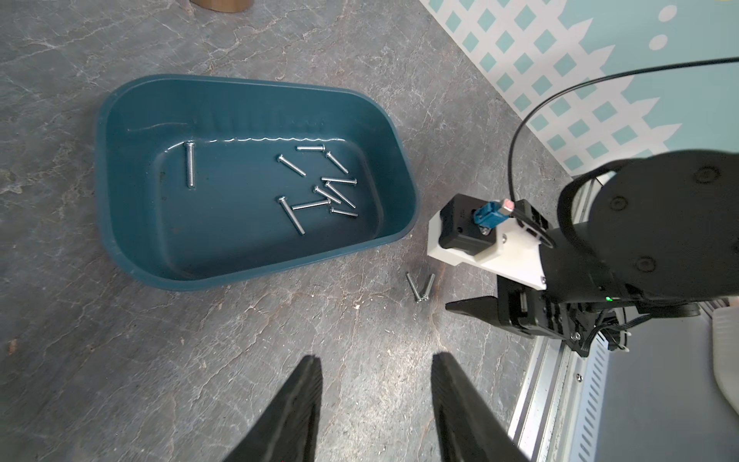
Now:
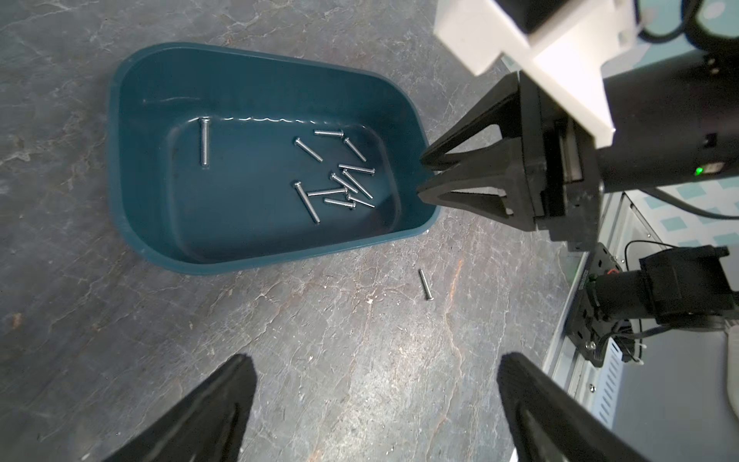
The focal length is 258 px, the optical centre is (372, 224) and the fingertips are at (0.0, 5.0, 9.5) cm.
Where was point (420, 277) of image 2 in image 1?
[407, 281]
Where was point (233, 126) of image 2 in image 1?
[218, 148]
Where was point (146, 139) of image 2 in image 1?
[132, 165]
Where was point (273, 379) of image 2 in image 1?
[264, 388]
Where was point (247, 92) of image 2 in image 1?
[230, 115]
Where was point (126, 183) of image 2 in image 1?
[115, 209]
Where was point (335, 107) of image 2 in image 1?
[316, 123]
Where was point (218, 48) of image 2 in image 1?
[201, 77]
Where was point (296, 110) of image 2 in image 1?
[278, 128]
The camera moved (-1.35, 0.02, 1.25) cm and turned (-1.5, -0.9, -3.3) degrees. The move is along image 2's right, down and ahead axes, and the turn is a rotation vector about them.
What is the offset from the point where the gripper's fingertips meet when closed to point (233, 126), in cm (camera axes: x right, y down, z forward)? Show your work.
Same point in image 1: (218, 148)
Lens distortion: small
Without the rotation = (218, 148) rotated by (1.5, 0.9, 3.3) degrees = (227, 133)
Shift in y = 133 − 126 = 7 px, too small to triangulate
Estimated depth ≈ 24.5 cm
Right of the camera ≈ -13.2 cm
Down from the camera ≈ -8.7 cm
Offset = (right, down, depth) − fingertips = (-13.2, -8.7, 24.5) − (0.0, 5.0, 9.5) = (-13.2, -13.7, 15.0) cm
Between the fingers? no
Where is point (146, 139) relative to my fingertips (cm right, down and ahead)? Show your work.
Same point in image 1: (132, 165)
Lens distortion: small
Without the rotation = (132, 165) rotated by (1.5, 0.9, 3.3) degrees = (142, 145)
Shift in y = 145 − 139 = 6 px, too small to triangulate
Estimated depth ≈ 18.9 cm
Right of the camera ≈ -16.6 cm
Down from the camera ≈ -5.8 cm
Offset = (right, down, depth) − fingertips = (-16.6, -5.8, 18.9) − (0.0, 5.0, 9.5) = (-16.6, -10.8, 9.4) cm
Between the fingers? no
